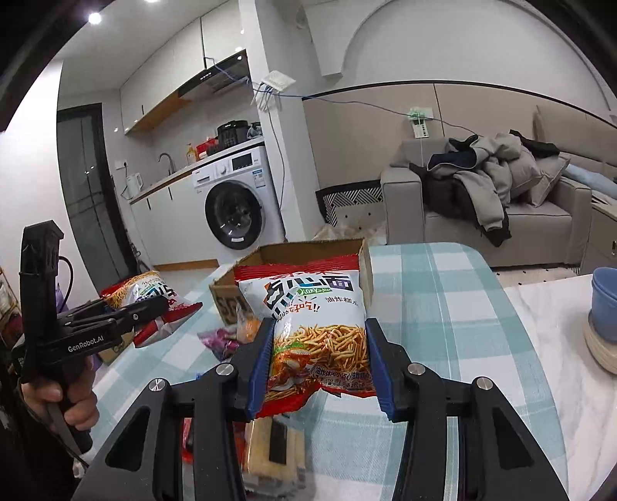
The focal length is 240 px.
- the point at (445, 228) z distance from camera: 1.012 m
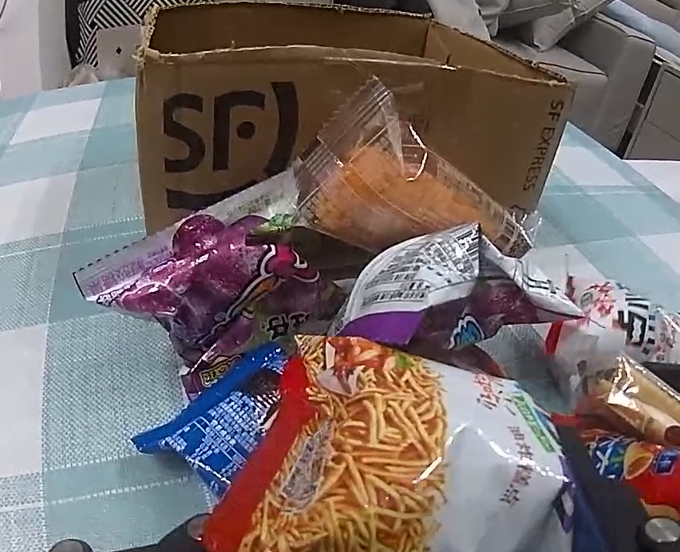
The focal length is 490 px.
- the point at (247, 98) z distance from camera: 0.180 m
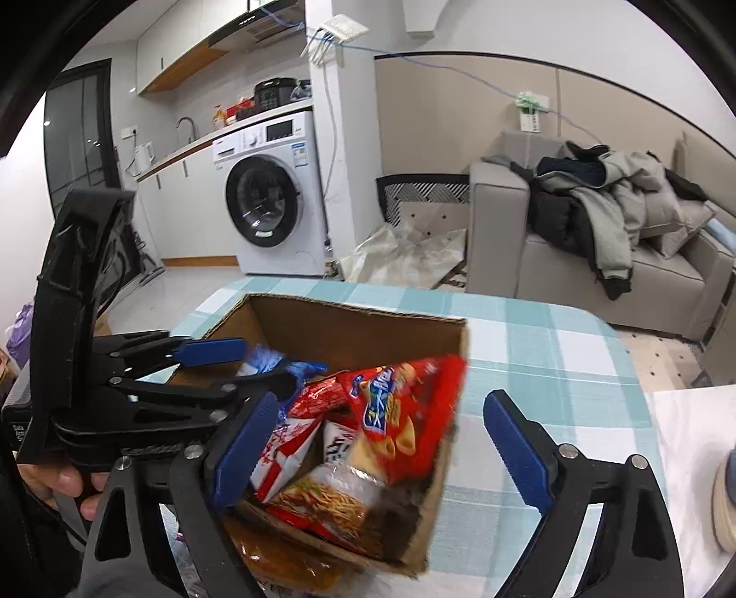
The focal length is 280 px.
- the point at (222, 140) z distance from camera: 1.076 m
